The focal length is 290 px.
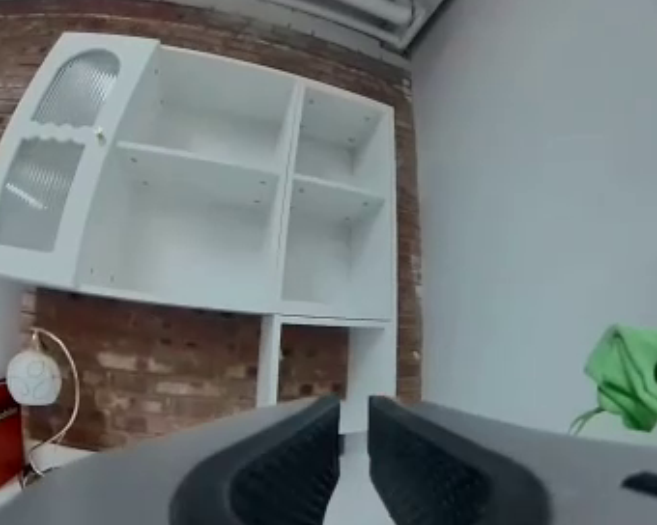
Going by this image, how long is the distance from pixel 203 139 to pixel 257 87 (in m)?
0.243

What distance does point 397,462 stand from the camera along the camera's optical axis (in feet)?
0.296

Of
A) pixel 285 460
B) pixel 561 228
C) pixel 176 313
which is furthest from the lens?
pixel 176 313

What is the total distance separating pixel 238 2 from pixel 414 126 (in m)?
1.047

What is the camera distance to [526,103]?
0.716m

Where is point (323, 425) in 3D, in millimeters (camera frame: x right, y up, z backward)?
(-2, -58, -97)

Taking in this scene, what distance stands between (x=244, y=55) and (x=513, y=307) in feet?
4.591

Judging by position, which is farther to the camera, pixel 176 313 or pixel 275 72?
pixel 176 313

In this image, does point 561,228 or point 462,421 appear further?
point 561,228

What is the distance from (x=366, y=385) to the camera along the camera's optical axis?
75.6 cm

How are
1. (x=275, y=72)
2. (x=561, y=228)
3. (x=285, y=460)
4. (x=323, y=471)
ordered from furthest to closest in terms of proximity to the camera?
1. (x=275, y=72)
2. (x=561, y=228)
3. (x=323, y=471)
4. (x=285, y=460)

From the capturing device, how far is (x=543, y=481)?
0.144ft

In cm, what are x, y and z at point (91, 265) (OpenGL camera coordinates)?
(-51.0, -0.9, -54.4)

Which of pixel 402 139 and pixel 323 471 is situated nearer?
pixel 323 471

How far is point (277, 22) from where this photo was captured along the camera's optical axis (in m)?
1.172

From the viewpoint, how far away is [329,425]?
0.100m

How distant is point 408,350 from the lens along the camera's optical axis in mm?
1048

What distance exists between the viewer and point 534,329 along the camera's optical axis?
656 millimetres

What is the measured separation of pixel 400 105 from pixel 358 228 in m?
0.811

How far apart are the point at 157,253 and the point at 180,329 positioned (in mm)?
229

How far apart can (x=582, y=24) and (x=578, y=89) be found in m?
0.229

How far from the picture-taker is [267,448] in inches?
2.71

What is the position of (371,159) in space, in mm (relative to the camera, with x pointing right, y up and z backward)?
(135, 329, -886)
